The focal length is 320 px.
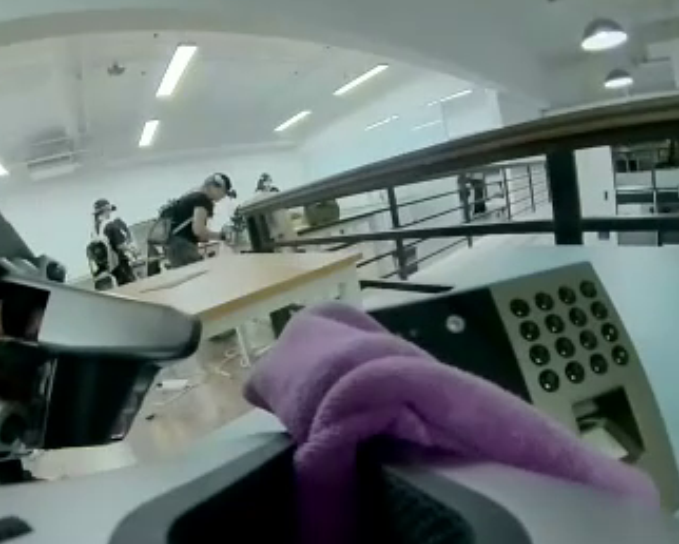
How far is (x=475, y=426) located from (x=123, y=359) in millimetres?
170

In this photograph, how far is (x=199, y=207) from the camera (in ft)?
7.761

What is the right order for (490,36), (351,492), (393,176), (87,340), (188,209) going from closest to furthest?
(351,492) < (87,340) < (393,176) < (188,209) < (490,36)

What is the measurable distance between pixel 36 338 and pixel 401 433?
0.580 feet

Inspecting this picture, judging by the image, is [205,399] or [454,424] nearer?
[454,424]

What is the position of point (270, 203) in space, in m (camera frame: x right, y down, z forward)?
(-0.336, -0.340, 1.532)

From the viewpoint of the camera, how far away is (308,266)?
3.134ft

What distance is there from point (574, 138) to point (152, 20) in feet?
6.896

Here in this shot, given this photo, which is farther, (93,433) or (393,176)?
(393,176)

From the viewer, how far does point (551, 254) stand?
21.88 inches

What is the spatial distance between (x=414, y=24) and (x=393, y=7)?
1.036 ft

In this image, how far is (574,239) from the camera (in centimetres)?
63.7

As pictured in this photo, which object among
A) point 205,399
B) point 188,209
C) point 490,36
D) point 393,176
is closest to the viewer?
point 393,176

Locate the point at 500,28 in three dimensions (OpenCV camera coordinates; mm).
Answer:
(1988, -2980, 3147)

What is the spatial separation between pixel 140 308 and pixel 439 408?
6.02 inches

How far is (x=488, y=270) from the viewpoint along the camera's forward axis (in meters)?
0.551

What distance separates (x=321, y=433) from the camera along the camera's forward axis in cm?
9.1

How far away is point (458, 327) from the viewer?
0.144 meters

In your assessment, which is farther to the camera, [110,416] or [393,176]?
[393,176]

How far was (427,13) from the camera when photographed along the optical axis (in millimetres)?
2572

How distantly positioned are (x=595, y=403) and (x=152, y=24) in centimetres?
231.5

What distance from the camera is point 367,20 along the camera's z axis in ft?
7.350

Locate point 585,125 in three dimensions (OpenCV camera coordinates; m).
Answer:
(0.499, -0.299, 0.529)
